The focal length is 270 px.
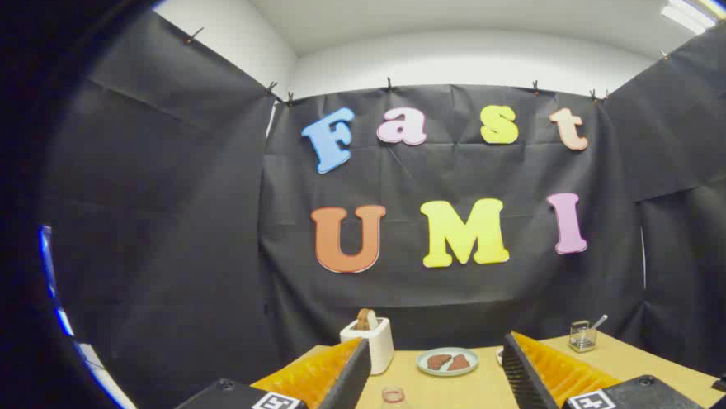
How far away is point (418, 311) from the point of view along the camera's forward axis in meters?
0.934

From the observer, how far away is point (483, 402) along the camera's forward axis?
39.8 centimetres

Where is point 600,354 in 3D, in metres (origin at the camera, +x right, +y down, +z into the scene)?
(0.678, 0.511, 0.443)

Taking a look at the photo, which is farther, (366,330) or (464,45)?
(464,45)

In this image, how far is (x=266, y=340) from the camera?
993 millimetres

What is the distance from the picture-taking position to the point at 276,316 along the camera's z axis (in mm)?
1070

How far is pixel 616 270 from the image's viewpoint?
755 millimetres

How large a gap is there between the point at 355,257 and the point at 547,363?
101.1 cm

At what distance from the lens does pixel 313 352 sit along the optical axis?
34.15 inches

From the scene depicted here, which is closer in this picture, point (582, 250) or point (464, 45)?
point (582, 250)

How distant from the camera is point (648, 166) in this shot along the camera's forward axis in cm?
72.5

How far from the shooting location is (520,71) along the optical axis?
1.278 metres

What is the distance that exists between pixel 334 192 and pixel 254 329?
30.02 inches

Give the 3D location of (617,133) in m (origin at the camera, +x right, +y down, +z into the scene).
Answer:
(1.313, -0.524, 0.934)

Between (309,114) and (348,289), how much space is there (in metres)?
1.054

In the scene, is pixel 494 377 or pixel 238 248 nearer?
pixel 494 377

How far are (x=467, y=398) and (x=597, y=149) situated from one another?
1.380 m
